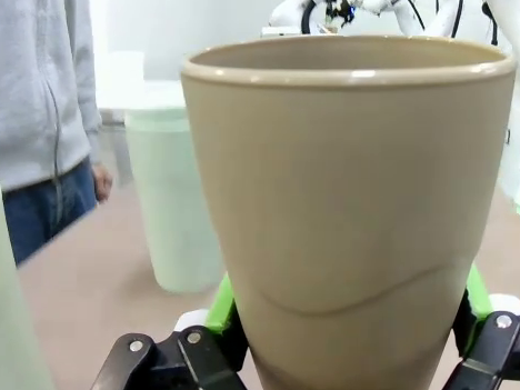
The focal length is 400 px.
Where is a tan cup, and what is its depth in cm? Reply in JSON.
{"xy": [348, 150], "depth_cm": 6.0}
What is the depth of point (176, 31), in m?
2.572
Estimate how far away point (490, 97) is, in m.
0.063
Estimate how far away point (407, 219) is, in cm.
6.7
